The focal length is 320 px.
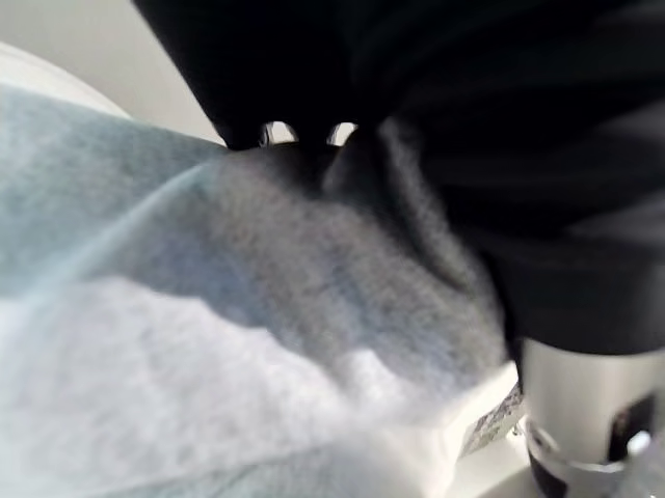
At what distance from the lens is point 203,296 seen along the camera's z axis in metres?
0.077

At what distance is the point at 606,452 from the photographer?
83 mm

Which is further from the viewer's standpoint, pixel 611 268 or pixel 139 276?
pixel 139 276

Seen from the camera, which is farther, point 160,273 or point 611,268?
point 160,273

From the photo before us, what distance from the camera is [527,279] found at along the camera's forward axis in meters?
0.066

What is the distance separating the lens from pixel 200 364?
0.070m

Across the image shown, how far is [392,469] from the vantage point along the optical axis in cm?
7.0

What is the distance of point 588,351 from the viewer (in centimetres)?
6.9

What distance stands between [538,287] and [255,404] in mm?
63

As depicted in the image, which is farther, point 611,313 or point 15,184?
point 15,184

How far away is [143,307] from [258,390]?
0.107 feet

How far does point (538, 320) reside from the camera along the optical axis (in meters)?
0.070

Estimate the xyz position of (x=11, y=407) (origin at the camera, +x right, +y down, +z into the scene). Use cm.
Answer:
(-6.4, 2.7, 6.3)

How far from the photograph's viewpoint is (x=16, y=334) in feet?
0.229

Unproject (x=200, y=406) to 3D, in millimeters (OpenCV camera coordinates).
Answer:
(-29, 29, 68)

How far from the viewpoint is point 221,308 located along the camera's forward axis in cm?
7.6

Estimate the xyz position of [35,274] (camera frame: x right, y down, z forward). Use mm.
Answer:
(-74, 2, 79)

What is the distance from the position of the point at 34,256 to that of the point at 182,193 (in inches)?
1.62

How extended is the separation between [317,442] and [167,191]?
2.69 inches

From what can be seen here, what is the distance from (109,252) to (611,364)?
117 mm
